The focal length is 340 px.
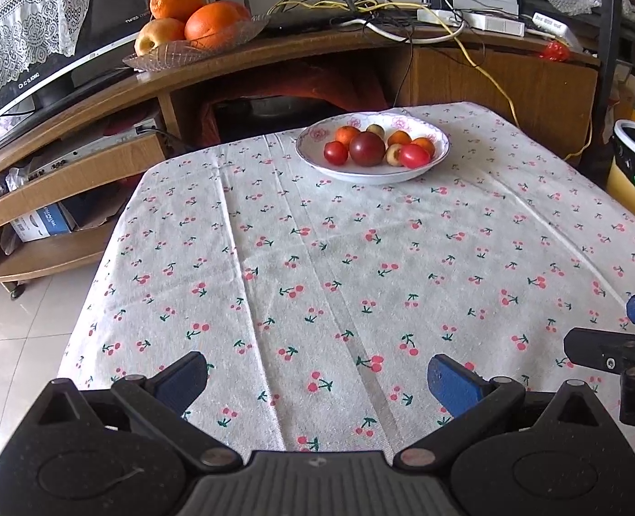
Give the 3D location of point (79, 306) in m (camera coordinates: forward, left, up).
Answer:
(0.638, 0.551, -0.103)

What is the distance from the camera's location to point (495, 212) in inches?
12.13

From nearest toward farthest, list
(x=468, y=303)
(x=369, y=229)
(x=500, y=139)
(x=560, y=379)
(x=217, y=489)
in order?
(x=217, y=489)
(x=560, y=379)
(x=468, y=303)
(x=369, y=229)
(x=500, y=139)

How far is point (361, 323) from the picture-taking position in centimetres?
23.3

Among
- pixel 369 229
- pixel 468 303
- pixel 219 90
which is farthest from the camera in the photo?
pixel 219 90

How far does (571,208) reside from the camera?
296 mm

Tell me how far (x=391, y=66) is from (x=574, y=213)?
453 millimetres

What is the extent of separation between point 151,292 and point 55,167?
446 millimetres

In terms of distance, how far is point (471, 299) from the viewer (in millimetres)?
235

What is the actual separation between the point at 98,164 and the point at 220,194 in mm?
265

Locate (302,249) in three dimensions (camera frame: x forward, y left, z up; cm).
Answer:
(29.0, 1.3, 0.7)

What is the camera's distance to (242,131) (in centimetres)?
55.8

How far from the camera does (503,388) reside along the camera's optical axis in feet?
0.270

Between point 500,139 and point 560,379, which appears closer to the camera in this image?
point 560,379

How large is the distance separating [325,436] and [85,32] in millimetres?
821

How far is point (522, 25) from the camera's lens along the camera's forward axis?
483 millimetres

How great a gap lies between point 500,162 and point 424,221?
6.71 inches

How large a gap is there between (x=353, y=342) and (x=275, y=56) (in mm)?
427

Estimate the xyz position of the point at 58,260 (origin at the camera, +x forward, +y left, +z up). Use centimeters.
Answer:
(57.7, 55.9, 0.3)

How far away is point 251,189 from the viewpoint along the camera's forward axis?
1.241 feet

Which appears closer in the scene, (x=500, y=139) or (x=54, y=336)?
(x=500, y=139)

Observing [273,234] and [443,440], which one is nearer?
[443,440]

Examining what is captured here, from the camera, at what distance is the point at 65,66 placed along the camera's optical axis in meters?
0.494
